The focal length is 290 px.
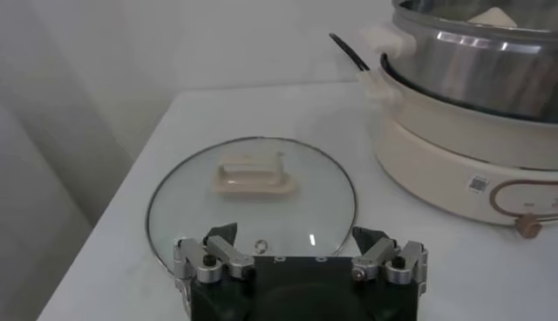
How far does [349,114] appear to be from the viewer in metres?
0.56

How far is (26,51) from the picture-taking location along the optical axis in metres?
0.62

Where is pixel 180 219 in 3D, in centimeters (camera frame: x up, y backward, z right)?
(-7.5, -37.2, -13.1)

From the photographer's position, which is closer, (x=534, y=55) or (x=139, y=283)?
(x=534, y=55)

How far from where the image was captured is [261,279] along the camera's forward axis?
0.15 meters

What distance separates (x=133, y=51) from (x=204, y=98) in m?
0.18

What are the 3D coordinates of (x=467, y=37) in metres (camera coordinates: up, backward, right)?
(0.108, -0.249, 0.164)

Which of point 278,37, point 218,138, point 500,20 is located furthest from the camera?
point 278,37

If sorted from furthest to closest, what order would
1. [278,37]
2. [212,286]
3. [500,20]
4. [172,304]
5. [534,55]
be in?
[278,37] → [500,20] → [172,304] → [534,55] → [212,286]

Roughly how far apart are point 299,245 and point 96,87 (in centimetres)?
63.0

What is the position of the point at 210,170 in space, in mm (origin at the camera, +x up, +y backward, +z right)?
(-14, -445, -108)

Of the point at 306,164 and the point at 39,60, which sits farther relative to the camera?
the point at 39,60

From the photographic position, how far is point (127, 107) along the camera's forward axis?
27.75 inches

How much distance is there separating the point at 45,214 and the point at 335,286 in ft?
2.48

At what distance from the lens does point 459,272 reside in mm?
304

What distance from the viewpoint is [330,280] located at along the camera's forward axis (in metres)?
0.15

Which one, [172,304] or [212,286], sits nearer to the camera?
[212,286]

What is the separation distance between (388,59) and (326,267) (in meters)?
0.29

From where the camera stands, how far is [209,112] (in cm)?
59.9

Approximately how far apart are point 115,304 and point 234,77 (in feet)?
1.67

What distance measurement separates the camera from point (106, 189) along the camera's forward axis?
0.86 m

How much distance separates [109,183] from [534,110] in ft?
3.11

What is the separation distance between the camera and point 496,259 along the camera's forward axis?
313mm
